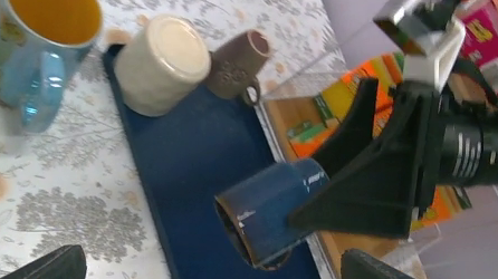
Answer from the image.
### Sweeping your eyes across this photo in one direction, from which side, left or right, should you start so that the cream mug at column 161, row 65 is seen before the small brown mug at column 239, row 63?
left

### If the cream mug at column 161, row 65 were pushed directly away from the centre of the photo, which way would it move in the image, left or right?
left

